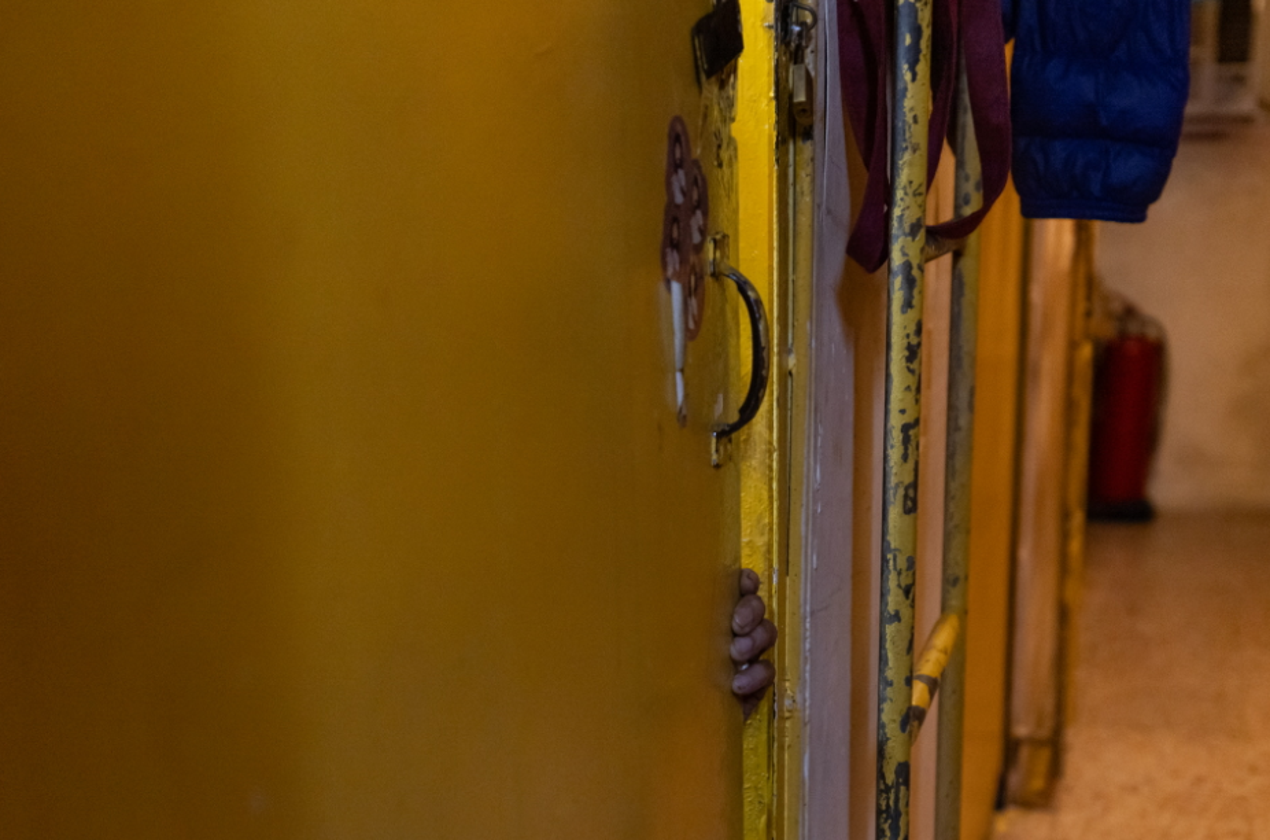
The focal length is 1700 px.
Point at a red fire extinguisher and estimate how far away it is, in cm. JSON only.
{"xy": [1125, 417], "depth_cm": 410.9}
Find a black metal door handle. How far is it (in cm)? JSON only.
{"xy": [755, 352], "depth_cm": 96.2}
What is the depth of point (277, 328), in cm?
68.2
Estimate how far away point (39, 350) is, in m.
0.619
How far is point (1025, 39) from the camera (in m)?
1.098
